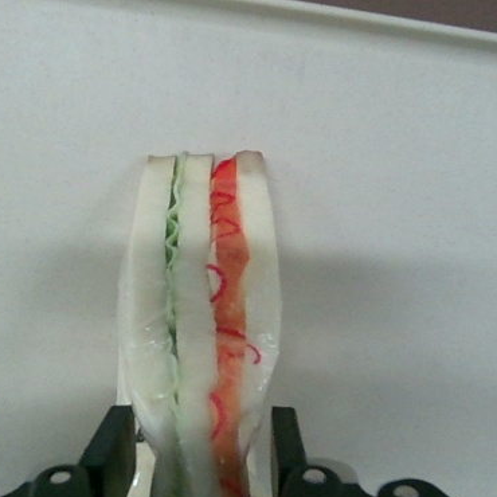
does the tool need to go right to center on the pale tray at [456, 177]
Yep
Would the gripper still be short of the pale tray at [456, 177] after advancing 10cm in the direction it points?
Nope
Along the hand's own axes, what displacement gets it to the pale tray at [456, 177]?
Right: 10.4cm, up: 7.9cm and forward: 7.3cm
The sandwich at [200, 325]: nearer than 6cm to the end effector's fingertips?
Yep
